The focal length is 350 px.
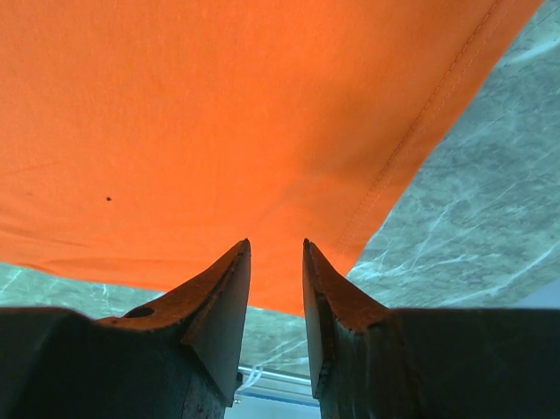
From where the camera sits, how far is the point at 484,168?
18.7 cm

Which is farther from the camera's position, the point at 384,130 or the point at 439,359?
the point at 384,130

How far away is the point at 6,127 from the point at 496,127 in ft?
0.806

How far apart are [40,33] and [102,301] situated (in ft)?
0.699

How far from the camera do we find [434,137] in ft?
0.569

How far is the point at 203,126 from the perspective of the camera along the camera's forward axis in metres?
0.174

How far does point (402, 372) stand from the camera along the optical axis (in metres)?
0.031

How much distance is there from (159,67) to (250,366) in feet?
1.047

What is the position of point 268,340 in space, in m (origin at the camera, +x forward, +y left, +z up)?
(0.332, 0.010, -0.124)

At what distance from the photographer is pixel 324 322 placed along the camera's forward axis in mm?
67

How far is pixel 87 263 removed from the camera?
0.253 m

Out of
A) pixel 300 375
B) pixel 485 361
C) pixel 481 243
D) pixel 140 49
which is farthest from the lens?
pixel 300 375

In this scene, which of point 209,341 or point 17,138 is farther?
point 17,138

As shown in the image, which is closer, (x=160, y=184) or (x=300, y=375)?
(x=160, y=184)

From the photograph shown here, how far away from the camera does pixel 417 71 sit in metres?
0.151

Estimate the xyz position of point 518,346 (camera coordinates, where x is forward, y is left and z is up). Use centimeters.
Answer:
(3.1, -2.2, -1.3)

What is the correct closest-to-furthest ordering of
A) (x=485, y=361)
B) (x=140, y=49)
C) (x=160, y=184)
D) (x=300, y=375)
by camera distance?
(x=485, y=361)
(x=140, y=49)
(x=160, y=184)
(x=300, y=375)

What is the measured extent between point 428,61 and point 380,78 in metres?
0.021

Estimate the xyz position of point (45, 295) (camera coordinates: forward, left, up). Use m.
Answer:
(0.285, 0.190, -0.069)

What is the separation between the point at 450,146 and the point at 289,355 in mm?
265

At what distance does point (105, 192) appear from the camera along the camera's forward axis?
205 millimetres

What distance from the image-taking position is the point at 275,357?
358 millimetres

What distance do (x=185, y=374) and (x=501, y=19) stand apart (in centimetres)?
16.6
